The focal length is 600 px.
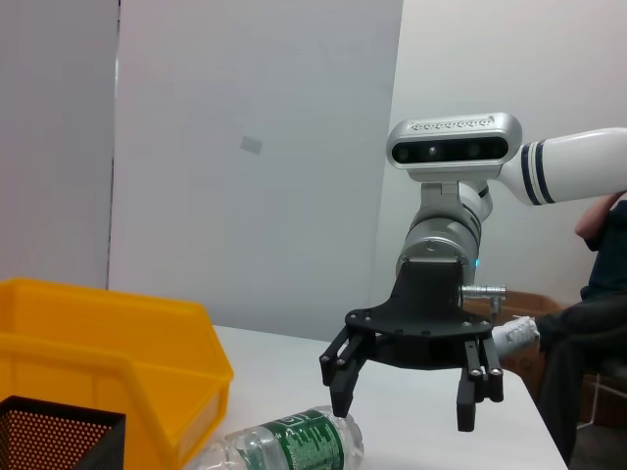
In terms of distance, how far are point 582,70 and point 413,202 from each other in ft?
2.934

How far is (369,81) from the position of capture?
88.6 cm

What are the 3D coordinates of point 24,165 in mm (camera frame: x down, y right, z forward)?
(-82, -320, 682)

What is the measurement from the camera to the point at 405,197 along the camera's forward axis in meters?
2.837

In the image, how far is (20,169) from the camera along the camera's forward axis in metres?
0.674

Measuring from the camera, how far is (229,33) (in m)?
0.872

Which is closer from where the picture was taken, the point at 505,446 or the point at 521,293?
the point at 505,446

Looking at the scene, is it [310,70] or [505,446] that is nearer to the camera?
[505,446]

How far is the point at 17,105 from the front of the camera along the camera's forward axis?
2.158 feet

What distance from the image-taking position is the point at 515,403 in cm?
69.8

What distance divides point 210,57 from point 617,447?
230.5cm

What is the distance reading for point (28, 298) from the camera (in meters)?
0.574

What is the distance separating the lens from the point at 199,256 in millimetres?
926

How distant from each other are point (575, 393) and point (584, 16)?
1540mm

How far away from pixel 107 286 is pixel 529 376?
1972mm

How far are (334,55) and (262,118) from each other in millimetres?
141

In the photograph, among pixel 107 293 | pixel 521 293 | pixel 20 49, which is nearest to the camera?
pixel 107 293

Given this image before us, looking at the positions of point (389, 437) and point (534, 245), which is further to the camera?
point (534, 245)

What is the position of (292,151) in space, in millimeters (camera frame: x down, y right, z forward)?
(-132, -22, 902)

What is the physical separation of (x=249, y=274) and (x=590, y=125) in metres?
2.151

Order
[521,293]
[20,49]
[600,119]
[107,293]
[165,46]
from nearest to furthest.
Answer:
[107,293], [20,49], [165,46], [600,119], [521,293]

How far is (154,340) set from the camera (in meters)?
0.547

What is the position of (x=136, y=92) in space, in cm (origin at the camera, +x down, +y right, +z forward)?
(-21.5, -25.0, 88.3)
